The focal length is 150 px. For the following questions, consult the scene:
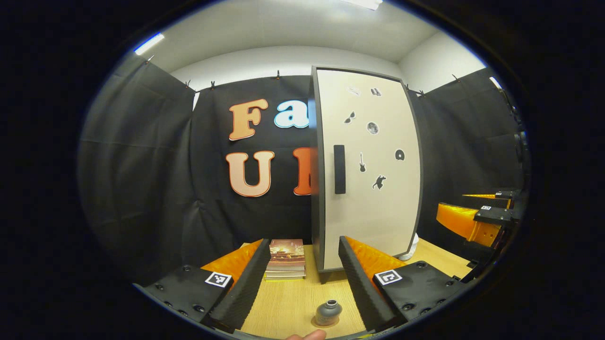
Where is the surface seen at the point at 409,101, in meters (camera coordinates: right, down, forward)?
(0.404, -0.315, 0.427)

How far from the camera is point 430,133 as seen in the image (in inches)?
36.02

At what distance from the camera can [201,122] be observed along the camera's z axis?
2.743 ft

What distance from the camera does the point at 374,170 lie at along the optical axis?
0.437 metres

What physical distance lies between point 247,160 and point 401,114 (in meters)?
0.866

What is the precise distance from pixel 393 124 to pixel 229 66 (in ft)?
4.540

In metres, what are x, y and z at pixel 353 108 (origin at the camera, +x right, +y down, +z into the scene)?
(0.153, -0.230, 0.432)

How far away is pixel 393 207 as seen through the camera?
444 mm

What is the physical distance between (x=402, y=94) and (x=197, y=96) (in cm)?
132.4

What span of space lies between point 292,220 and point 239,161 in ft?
1.778

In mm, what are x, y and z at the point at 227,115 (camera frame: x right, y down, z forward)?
(-550, -451, 906)

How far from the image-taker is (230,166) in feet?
2.961

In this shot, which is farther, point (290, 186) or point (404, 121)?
point (290, 186)

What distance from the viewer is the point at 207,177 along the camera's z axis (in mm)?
870

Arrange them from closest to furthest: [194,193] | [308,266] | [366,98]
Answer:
[366,98] < [308,266] < [194,193]

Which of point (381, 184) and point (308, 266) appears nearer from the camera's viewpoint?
point (381, 184)

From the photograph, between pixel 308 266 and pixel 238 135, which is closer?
pixel 308 266

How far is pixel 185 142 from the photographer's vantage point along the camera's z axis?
0.756 meters

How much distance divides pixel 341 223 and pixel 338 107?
0.409 m

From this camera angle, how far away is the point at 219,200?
2.980ft

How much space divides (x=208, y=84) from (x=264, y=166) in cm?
96.0

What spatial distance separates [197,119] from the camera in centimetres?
81.8

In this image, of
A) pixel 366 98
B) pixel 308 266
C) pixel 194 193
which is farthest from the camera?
pixel 194 193
